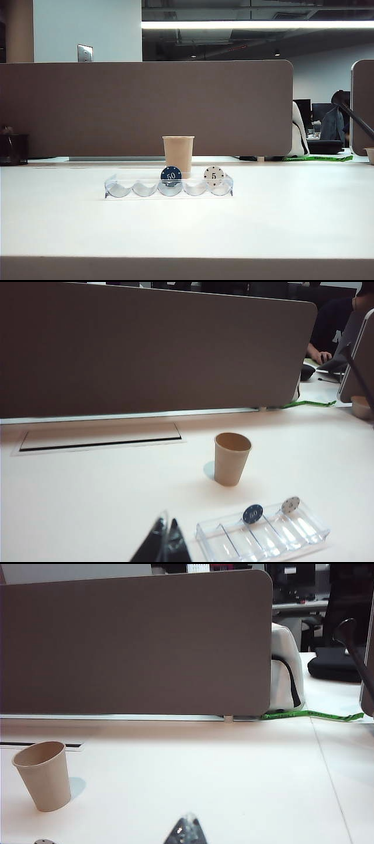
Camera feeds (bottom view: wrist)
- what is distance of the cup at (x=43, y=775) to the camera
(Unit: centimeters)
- I'd estimate 45.0 centimetres.
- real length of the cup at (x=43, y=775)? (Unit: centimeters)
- around 11.1 centimetres
